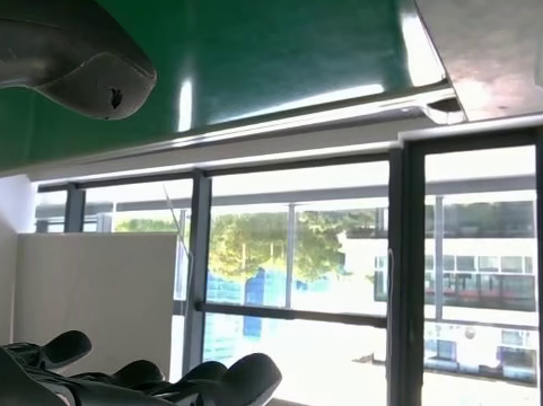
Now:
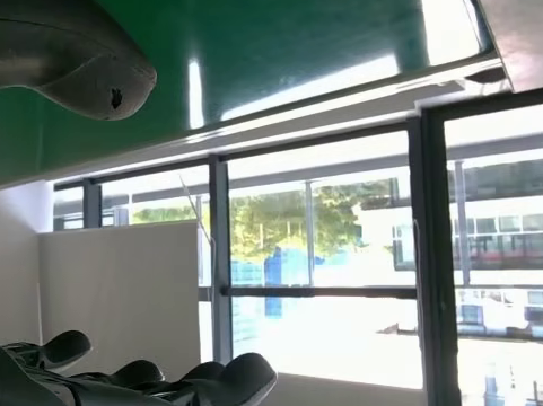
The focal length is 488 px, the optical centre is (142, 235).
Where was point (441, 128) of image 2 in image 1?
[422, 161]
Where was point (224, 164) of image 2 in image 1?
[208, 179]
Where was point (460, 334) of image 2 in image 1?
[430, 368]
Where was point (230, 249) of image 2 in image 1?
[210, 265]
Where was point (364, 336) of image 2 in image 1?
[338, 363]
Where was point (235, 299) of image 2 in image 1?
[209, 315]
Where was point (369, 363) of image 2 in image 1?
[336, 390]
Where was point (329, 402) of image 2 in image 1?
out of view
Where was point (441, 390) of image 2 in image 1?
out of view
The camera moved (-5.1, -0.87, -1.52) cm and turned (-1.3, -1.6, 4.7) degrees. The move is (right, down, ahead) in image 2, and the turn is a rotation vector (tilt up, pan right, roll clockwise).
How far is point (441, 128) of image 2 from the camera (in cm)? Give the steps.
Match in image 1: (422, 161)
Lens distortion: small
With the camera's turn undone = (422, 161) rotated by (1.3, 1.6, -4.7) degrees = (434, 125)
Shift in x = 434 - 441 = -7 px, too small to triangulate
Depth by eye ≈ 264.0 cm
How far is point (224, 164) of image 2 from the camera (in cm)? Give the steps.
Match in image 1: (208, 179)
Lens distortion: small
With the camera's turn undone = (208, 179) rotated by (1.3, 1.6, -4.7) degrees = (217, 162)
Shift in x = 217 - 224 = -7 px, too small to triangulate
Depth by eye ≈ 342.8 cm
